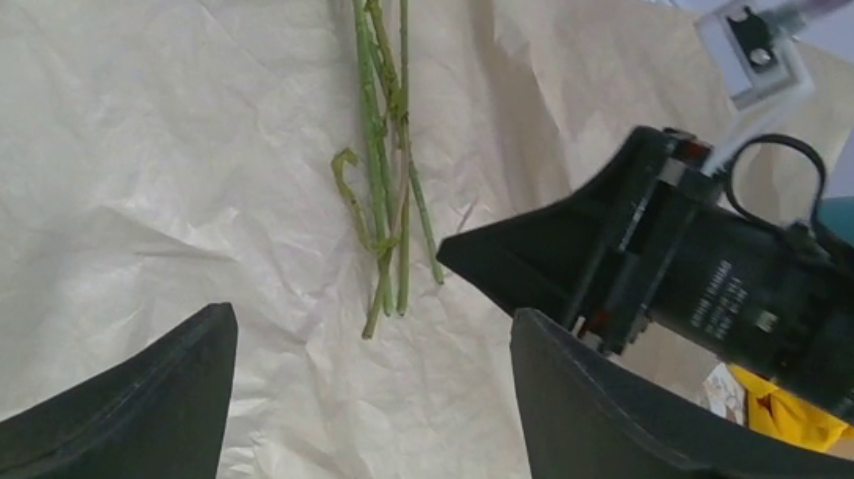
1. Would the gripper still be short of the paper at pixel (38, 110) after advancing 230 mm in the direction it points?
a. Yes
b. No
b. No
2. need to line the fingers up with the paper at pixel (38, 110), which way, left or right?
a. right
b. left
b. left
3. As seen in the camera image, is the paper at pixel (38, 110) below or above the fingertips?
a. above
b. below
a. above
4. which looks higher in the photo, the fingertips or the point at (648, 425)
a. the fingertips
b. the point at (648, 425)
a. the fingertips
